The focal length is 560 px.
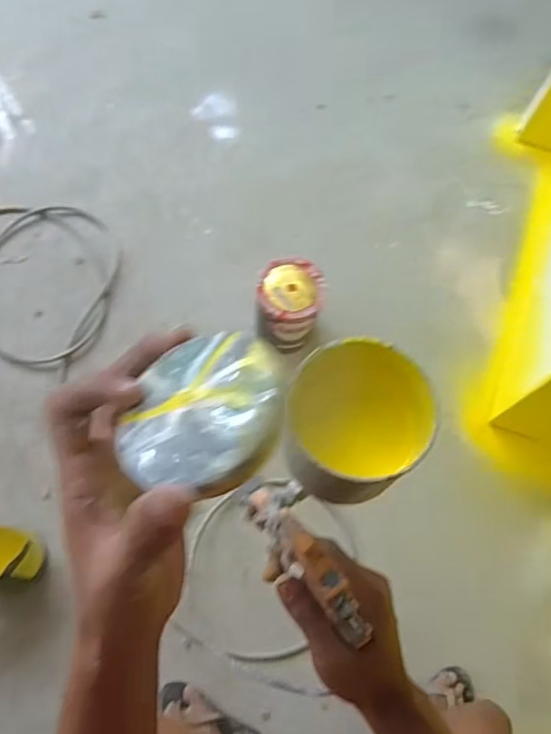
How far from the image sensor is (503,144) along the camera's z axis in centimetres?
185.5

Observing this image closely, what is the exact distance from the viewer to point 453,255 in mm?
1626

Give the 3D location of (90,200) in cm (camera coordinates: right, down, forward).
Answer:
(-53.7, -46.1, 164.9)

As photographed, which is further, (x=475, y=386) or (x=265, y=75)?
(x=265, y=75)

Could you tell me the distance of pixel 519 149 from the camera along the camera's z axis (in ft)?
5.997

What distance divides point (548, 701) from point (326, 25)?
206.0 centimetres

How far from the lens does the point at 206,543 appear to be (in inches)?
48.36

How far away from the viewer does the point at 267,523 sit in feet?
1.201

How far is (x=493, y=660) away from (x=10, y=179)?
182.2 centimetres

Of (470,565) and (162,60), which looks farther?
(162,60)

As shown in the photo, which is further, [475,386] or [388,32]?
[388,32]

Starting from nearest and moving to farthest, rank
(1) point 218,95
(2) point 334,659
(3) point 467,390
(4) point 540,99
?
(2) point 334,659 < (3) point 467,390 < (4) point 540,99 < (1) point 218,95

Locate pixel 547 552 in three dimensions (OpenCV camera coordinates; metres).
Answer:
(0.633, 0.448, 1.312)

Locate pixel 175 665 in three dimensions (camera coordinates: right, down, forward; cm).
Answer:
(-23.3, 69.5, 119.9)

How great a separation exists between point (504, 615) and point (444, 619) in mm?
131

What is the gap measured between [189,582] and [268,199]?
1117 mm

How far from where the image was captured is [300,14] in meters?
2.041

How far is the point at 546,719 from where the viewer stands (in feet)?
3.863

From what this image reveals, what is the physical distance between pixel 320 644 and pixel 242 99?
1863 mm

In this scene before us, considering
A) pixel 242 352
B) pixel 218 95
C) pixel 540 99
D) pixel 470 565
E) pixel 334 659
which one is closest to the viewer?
pixel 242 352

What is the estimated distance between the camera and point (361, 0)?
6.558ft

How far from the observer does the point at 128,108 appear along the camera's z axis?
1929 mm

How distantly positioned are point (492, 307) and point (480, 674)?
95.6cm
